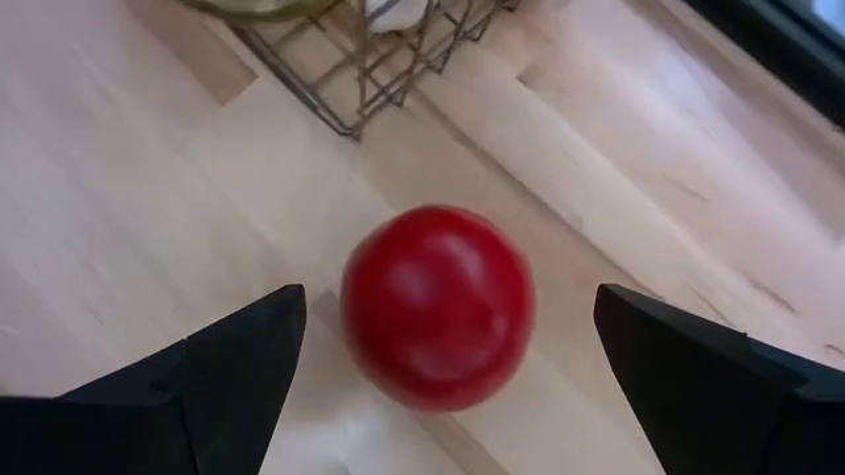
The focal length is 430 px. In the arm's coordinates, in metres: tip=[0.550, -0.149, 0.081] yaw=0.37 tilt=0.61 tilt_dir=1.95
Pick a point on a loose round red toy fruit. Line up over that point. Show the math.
Loose round red toy fruit: pixel (439, 306)
Going straight down, the gripper lands at: (456, 312)
Gap right in the image: about -0.005 m
Gap up in the image: about 0.001 m
Image right, in the arm's axes = (cos(yaw), sin(yaw)) = (cos(0.37), sin(0.37)) = (0.932, 0.362)
Image up, in the arm's axes = (-sin(yaw), cos(yaw)) = (-0.362, 0.932)
Move = gap right * image right + gap up * image up = -0.005 * (0.932, 0.362) + 0.001 * (-0.362, 0.932) = (-0.005, -0.001) m
New position = tip + move = (0.550, -0.149) + (-0.005, -0.001) = (0.545, -0.150) m
Distance to move = sqrt((-0.005)^2 + (-0.001)^2) = 0.005 m
Lined up before the move (within 0.02 m)? 0.005 < 0.02, so yes
